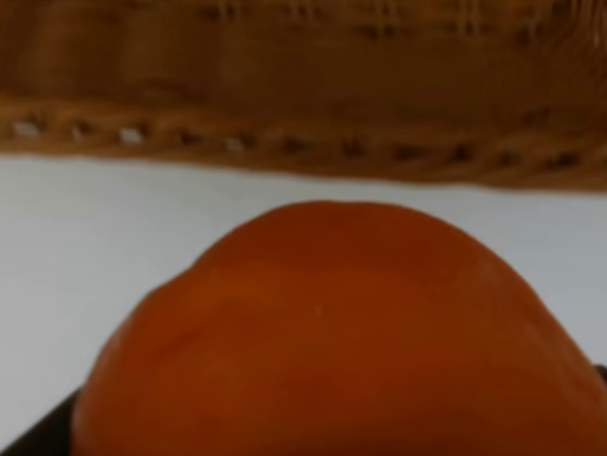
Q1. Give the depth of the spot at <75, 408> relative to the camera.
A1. 10.6 cm.

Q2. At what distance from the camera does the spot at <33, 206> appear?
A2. 24.4 cm.

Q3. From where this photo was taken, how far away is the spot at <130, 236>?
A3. 25.0 cm.

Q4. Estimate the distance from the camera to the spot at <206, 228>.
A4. 25.2 cm.

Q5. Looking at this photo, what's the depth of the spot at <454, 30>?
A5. 23.1 cm.

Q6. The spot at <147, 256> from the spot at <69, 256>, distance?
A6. 2.6 cm.

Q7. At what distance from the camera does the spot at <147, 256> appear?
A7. 25.2 cm.

